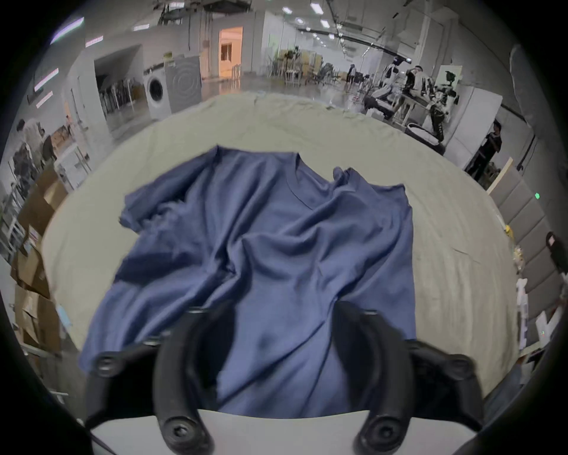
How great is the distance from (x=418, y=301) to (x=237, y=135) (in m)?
0.466

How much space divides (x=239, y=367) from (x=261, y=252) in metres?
0.115

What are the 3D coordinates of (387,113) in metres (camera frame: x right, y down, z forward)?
(2.209, -2.439, 2.591)

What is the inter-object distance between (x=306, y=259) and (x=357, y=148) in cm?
35.1

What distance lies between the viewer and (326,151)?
34.0 cm

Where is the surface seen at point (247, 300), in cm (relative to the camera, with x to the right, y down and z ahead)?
(-3.6, 7.1, 15.3)

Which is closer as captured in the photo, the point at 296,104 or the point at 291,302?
the point at 291,302

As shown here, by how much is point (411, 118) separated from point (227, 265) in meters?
5.187

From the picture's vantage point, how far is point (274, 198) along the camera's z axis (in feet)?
0.755

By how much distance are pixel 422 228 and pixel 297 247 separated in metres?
0.250

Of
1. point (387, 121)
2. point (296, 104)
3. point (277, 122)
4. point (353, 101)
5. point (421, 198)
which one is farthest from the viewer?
point (353, 101)

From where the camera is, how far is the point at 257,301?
0.508 feet

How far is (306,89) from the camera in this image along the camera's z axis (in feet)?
11.195

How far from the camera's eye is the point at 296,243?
0.183 m

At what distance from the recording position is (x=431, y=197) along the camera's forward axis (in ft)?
1.036

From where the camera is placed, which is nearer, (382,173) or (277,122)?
(382,173)

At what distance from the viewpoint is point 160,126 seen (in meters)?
0.402

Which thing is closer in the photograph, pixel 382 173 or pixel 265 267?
pixel 265 267

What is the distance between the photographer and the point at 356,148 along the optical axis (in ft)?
1.246

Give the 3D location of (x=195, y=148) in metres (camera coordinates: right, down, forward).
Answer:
(-0.192, -0.173, 0.307)

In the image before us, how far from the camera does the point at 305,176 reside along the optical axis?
26.6 cm

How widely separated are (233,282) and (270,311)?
0.148 feet

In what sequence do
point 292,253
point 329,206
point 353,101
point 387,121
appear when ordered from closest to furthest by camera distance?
1. point 292,253
2. point 329,206
3. point 387,121
4. point 353,101
